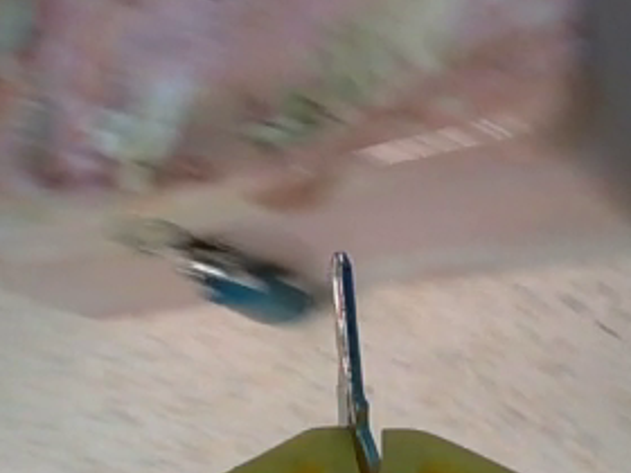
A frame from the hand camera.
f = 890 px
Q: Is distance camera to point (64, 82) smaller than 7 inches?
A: No
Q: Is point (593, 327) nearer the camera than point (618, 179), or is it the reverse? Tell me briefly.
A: Between point (593, 327) and point (618, 179), the lens is nearest to point (618, 179).
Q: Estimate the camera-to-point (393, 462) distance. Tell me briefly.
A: Point (393, 462) has a depth from the camera of 3.3 inches.
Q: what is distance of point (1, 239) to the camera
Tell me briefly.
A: In camera coordinates, point (1, 239) has a depth of 10.3 inches.
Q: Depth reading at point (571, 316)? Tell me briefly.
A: The estimated depth of point (571, 316) from the camera is 9.4 inches.
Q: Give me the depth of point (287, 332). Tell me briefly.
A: The distance between the lens and point (287, 332) is 11.7 inches.
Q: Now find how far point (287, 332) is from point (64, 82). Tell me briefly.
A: The real-world distance between point (64, 82) and point (287, 332) is approximately 4.2 inches.
